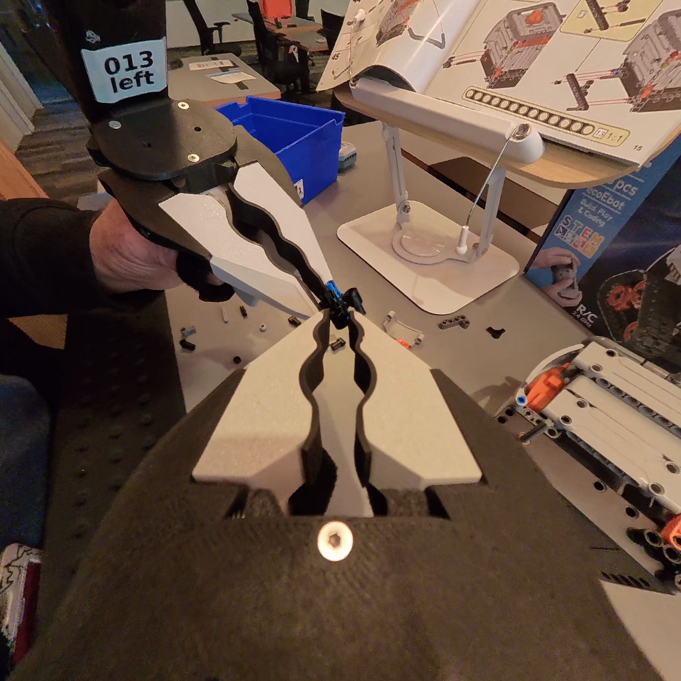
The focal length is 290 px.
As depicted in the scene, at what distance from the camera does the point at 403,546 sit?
0.049m

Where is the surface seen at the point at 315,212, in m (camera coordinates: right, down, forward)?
(-0.043, -0.213, 0.481)

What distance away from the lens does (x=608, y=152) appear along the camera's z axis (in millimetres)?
192

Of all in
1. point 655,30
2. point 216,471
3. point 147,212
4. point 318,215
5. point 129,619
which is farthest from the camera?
point 318,215

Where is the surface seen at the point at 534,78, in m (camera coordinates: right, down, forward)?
(0.145, -0.197, 0.219)

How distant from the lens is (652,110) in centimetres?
18.3

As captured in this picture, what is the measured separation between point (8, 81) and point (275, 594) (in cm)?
611.0

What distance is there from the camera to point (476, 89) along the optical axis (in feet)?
0.788

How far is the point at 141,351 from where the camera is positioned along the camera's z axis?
0.294 metres

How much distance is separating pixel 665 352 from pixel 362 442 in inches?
13.52

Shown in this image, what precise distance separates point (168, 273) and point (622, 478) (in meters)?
0.318

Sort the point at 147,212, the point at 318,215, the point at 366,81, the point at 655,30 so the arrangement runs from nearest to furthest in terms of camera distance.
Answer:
the point at 147,212 → the point at 655,30 → the point at 366,81 → the point at 318,215

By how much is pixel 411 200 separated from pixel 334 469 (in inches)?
17.32

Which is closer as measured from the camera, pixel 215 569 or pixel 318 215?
pixel 215 569

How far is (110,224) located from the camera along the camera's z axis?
193mm

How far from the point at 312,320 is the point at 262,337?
219 mm

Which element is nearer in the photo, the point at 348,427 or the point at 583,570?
the point at 583,570

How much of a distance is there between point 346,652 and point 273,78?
5.064 meters

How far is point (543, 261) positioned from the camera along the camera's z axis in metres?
0.347

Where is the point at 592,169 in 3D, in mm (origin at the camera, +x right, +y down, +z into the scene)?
(176, -120, 204)

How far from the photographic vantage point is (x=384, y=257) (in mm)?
404

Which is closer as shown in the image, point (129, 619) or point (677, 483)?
point (129, 619)

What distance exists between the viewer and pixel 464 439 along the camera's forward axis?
72 mm
